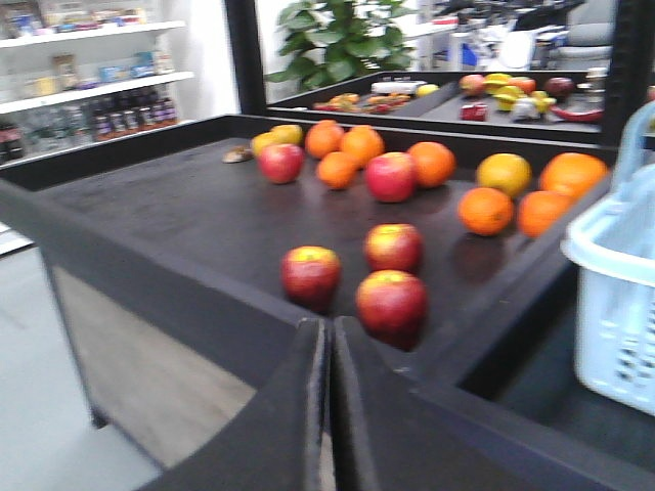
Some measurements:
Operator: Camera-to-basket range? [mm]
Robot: about 451 mm
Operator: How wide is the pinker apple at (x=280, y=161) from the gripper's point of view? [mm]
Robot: about 95 mm
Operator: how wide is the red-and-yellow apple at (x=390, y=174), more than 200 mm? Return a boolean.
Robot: false
